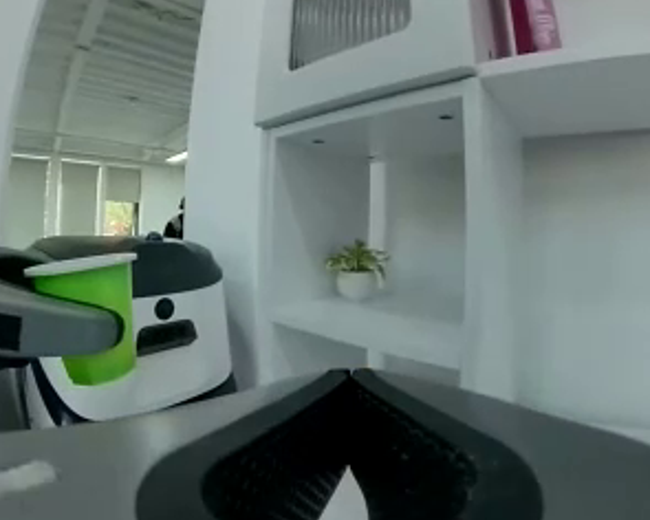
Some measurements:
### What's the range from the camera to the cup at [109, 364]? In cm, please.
Depth: 18.6cm.

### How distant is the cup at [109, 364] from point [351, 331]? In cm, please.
Just about 23.3cm.

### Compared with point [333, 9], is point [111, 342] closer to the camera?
yes

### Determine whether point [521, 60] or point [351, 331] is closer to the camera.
Point [521, 60] is the nearer one.

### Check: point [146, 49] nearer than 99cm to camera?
no

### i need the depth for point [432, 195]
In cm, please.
Depth: 58.2cm.

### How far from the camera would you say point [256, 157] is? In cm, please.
Roughly 97.2cm from the viewpoint.

